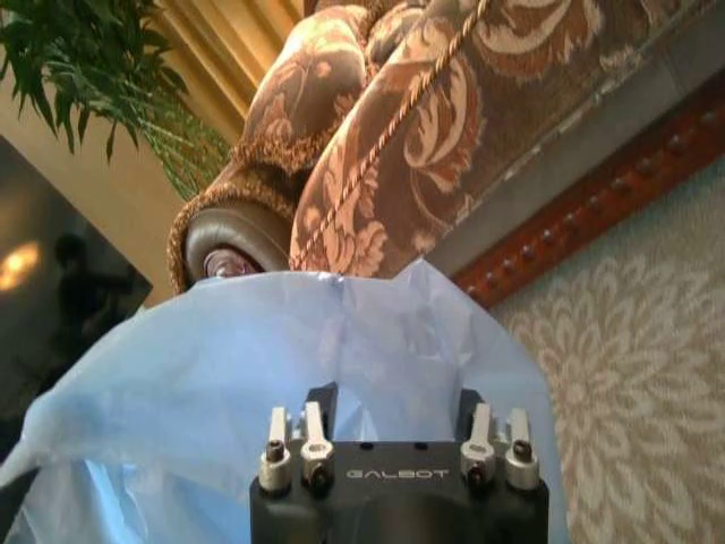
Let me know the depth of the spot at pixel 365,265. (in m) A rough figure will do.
0.67 m
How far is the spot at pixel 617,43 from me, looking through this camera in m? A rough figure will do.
0.43 m
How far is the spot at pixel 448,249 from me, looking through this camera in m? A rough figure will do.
0.72 m
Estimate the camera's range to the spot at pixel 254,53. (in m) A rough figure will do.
2.28 m
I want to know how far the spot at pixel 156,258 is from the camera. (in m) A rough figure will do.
2.07 m
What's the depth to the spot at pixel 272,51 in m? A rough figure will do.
2.26 m
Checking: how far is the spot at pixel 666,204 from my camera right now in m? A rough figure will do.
0.65 m
